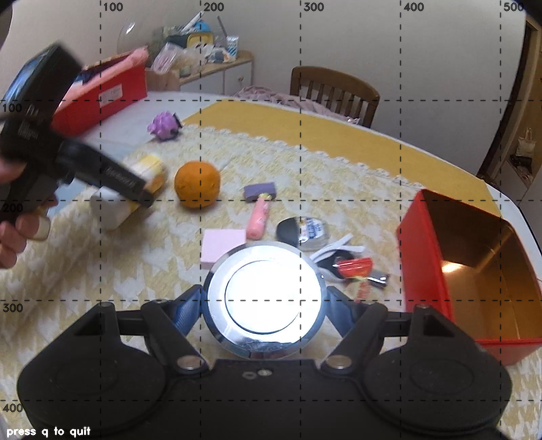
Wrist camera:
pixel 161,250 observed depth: 23.8cm.
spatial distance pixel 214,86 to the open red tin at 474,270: 94.4cm.
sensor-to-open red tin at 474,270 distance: 26.3cm.
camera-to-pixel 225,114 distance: 48.6cm.
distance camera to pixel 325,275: 23.1cm.
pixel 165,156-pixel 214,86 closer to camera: Pixel 165,156.
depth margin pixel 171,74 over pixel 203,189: 34.2cm.
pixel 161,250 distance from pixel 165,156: 19.1cm.
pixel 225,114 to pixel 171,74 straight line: 30.8cm.
